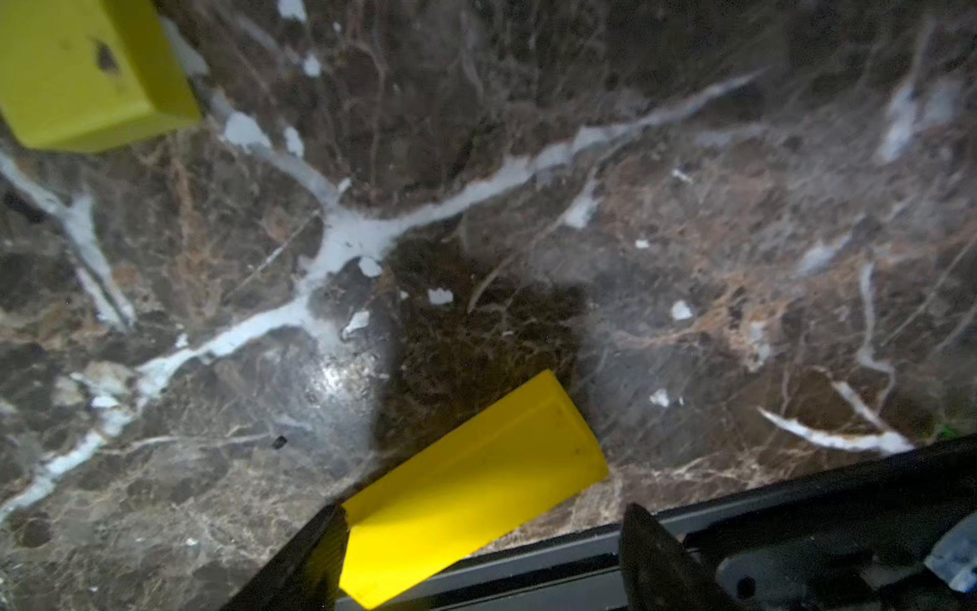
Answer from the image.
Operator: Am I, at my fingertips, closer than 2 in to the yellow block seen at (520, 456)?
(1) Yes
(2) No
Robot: 1
